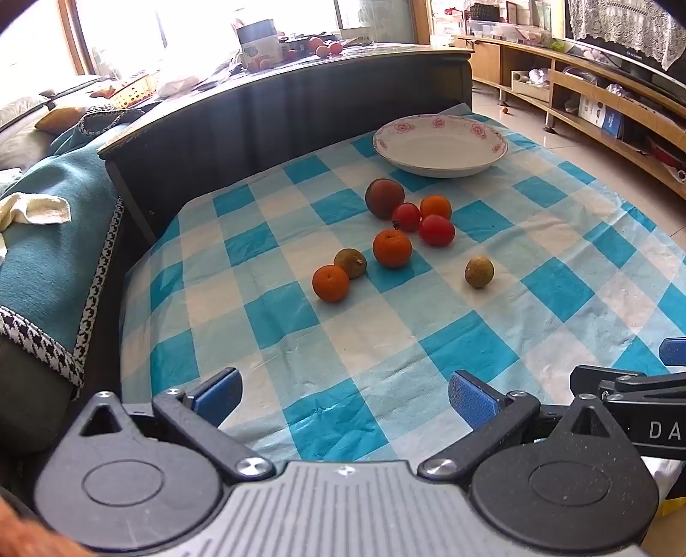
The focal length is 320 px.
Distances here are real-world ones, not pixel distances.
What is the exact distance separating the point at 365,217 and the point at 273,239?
0.10 m

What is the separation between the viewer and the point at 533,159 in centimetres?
37.2

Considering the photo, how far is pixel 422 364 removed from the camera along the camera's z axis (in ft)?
0.72

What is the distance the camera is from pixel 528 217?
0.987ft

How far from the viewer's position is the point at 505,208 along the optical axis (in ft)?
1.03

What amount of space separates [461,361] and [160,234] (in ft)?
1.72

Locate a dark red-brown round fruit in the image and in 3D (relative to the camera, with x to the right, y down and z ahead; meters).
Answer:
(385, 198), at (0.039, -0.100, 0.312)

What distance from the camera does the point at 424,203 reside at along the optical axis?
0.30 metres

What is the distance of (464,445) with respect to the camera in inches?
2.64

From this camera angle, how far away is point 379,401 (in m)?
0.21

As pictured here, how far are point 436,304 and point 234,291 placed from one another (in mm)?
185

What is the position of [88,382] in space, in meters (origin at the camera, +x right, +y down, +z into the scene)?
(-0.281, 0.093, 0.255)

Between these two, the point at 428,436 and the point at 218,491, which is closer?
the point at 218,491

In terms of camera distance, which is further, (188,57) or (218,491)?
(188,57)

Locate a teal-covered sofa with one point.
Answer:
(47, 240)

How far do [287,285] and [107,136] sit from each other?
1.931ft

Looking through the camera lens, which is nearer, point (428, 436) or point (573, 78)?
point (428, 436)

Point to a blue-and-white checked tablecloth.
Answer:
[343, 343]

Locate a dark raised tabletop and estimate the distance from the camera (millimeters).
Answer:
(279,112), 406 millimeters

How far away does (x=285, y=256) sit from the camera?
0.32 meters

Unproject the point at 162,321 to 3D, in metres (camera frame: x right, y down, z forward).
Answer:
(-0.184, 0.024, 0.281)
